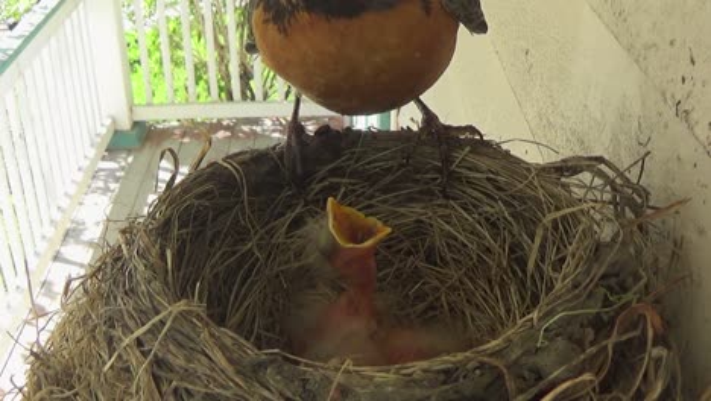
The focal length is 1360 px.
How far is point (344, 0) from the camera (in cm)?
34.6
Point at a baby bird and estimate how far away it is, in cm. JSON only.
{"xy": [356, 301], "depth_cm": 38.6}
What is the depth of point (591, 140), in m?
0.39
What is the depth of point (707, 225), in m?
0.32
